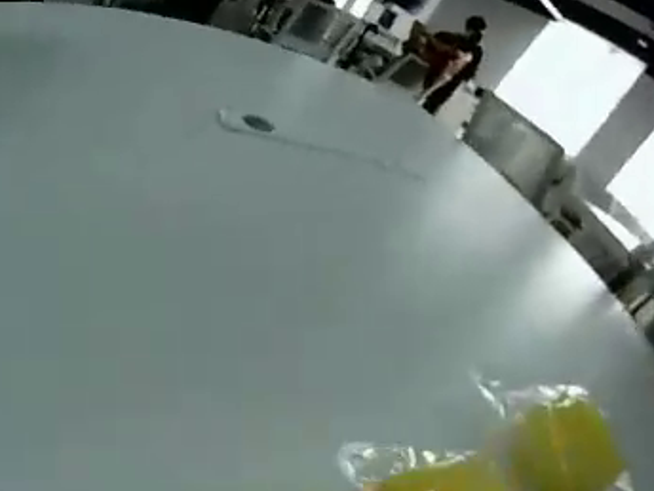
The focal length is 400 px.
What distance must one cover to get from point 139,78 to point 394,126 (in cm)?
49.0

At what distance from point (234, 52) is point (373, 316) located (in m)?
0.63

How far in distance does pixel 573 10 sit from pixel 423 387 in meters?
6.34

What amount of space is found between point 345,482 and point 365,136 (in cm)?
52.3

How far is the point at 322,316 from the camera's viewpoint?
24.6 centimetres

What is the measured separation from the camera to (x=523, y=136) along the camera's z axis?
134.9 centimetres

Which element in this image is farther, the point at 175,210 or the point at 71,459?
the point at 175,210

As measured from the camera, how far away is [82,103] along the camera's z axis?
320mm

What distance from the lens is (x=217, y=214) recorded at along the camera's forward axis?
0.919ft

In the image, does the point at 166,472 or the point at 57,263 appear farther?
the point at 57,263

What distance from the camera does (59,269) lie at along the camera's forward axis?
182 mm

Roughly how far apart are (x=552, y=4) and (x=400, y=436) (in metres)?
5.98

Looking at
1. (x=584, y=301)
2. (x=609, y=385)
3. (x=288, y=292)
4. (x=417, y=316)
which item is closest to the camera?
(x=288, y=292)

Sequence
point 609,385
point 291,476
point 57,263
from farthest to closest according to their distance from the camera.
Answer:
point 609,385, point 57,263, point 291,476

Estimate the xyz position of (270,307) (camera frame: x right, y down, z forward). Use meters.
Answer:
(-0.033, 0.035, 0.232)

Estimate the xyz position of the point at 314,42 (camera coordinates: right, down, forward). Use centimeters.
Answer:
(-12.1, -133.7, 241.7)

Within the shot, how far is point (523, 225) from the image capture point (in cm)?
66.7

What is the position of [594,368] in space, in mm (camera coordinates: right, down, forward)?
(303, 133, 370)

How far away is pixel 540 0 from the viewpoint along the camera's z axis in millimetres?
4189

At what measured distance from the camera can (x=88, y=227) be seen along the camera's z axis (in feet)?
0.70

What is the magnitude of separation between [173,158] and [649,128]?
5.22m

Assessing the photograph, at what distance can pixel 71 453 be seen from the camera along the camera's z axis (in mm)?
118

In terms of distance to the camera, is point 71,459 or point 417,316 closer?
point 71,459
